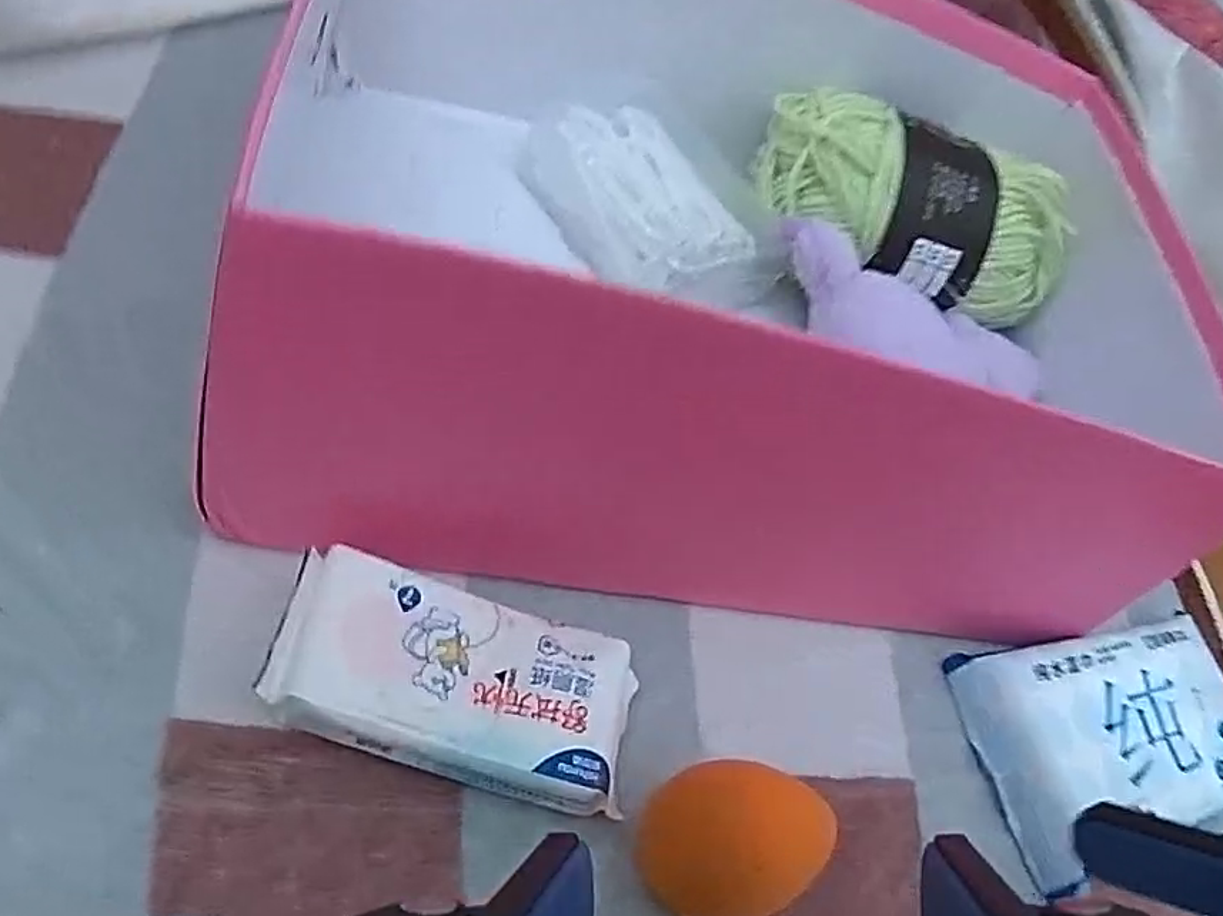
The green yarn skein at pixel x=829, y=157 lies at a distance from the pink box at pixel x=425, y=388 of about 0.193 meters.
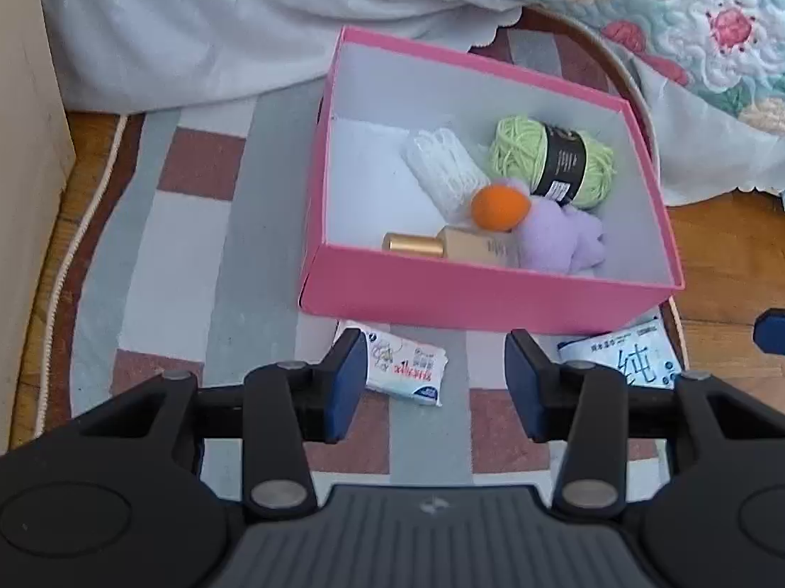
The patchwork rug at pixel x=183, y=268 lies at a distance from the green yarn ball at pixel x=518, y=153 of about 0.295 meters.
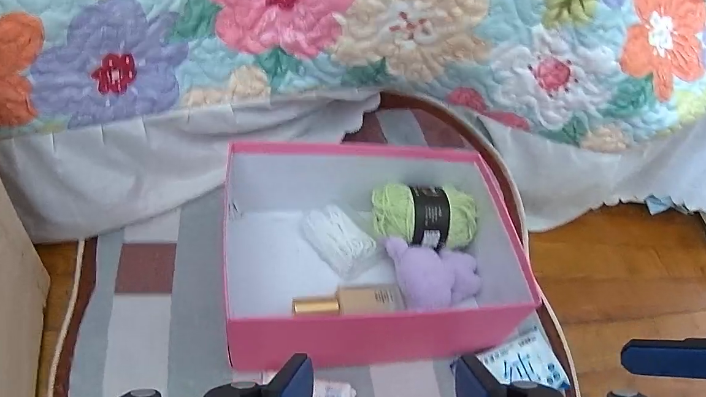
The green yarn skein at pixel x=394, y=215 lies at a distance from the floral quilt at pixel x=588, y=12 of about 0.296 meters.
